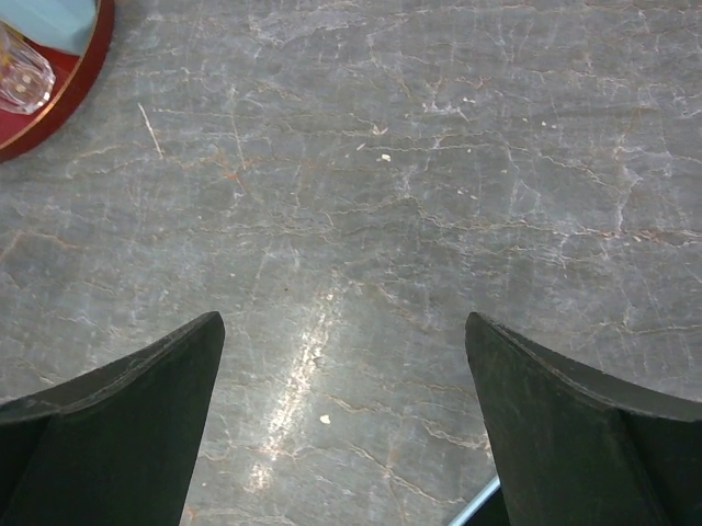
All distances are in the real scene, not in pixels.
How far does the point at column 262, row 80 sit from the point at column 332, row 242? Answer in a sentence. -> From the point at column 332, row 242 to the point at column 262, row 80 it is 16.7 cm.
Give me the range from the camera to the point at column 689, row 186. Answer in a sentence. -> The camera sees the point at column 689, row 186 at a depth of 27.7 cm.
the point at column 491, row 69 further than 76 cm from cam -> nope
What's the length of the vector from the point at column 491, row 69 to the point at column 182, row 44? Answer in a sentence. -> The direct distance between the point at column 491, row 69 and the point at column 182, row 44 works out to 29.2 cm.
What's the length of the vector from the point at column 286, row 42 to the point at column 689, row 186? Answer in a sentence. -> Measured in 3D, the distance from the point at column 286, row 42 to the point at column 689, row 186 is 33.2 cm.
